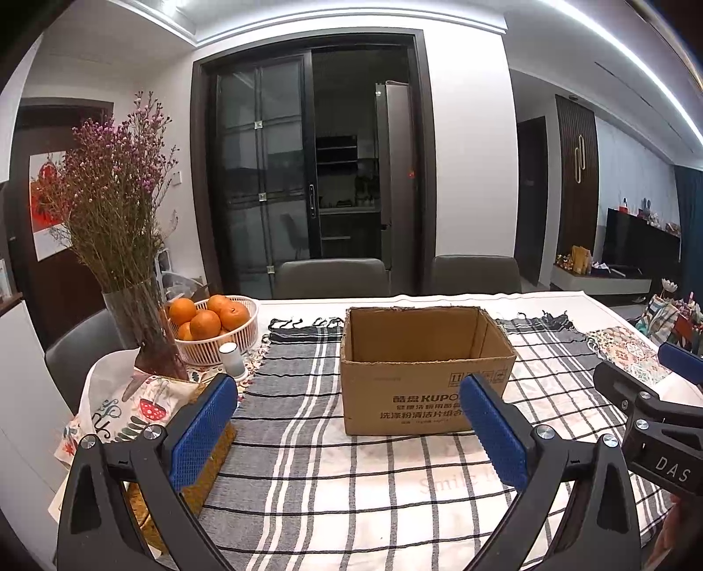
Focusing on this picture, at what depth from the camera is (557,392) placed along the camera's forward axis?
39.1 centimetres

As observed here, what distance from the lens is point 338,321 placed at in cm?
72.7

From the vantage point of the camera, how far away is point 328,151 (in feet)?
10.573

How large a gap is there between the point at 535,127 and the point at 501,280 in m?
2.914

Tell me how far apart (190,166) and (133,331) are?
1571 mm

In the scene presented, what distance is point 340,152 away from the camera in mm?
3221

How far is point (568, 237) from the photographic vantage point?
218.1 cm

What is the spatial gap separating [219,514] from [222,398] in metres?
0.299

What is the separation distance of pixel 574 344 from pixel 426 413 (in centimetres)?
51.6

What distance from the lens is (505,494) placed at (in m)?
0.244

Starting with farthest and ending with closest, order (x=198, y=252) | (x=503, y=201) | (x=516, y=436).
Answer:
(x=198, y=252), (x=503, y=201), (x=516, y=436)

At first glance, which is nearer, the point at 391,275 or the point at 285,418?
the point at 285,418

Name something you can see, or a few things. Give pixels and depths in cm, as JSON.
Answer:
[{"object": "open box", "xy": [426, 374], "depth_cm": 31.1}, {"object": "checked cloth", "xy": [352, 475], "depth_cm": 31.3}, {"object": "small white cylinder", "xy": [232, 361], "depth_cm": 48.9}]

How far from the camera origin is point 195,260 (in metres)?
1.698

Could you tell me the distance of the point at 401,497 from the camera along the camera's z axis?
0.895 feet

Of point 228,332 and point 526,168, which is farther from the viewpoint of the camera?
point 526,168

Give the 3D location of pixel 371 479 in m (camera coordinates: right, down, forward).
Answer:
(0.032, 0.243, 0.303)

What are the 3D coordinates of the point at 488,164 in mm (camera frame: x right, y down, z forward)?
(878, -838, 1376)
